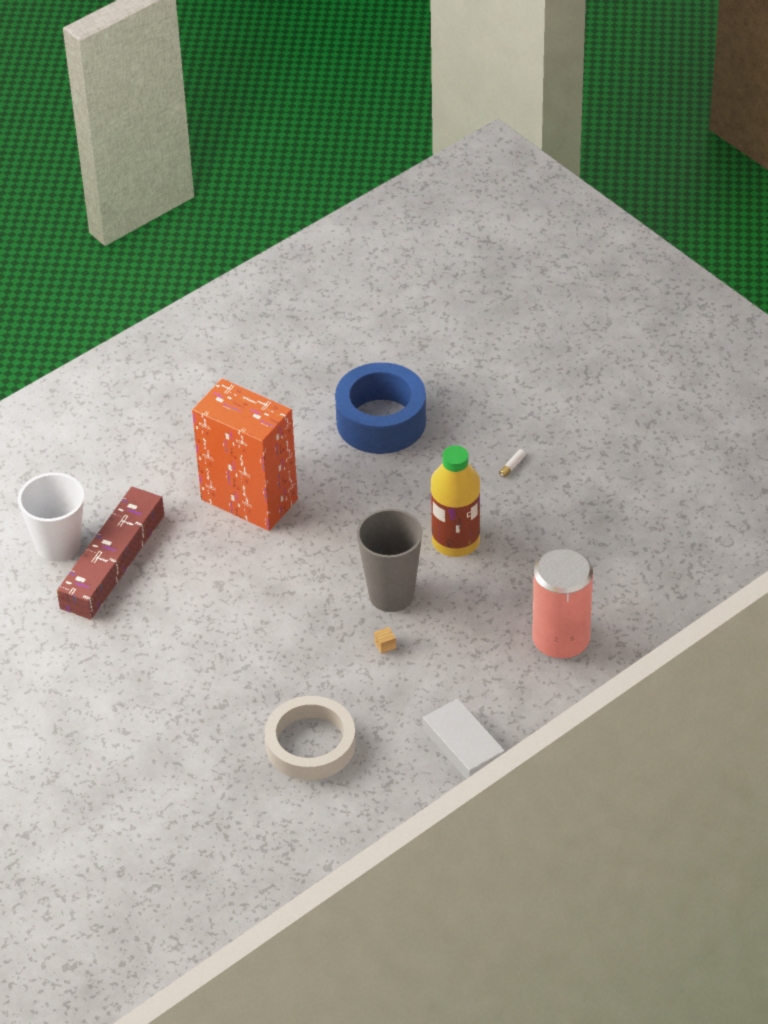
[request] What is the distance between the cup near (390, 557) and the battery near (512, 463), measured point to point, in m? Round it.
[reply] Roughly 0.3 meters.
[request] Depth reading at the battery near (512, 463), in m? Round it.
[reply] The depth is 3.5 meters.
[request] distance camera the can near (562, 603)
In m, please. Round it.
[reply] Depth: 3.3 meters.
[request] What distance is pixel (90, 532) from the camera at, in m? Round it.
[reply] The camera is 3.5 meters from pixel (90, 532).
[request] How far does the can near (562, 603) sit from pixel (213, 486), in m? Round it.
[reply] Around 0.5 meters, point to point.
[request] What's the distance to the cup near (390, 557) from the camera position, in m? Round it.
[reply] 3.3 meters, roughly.
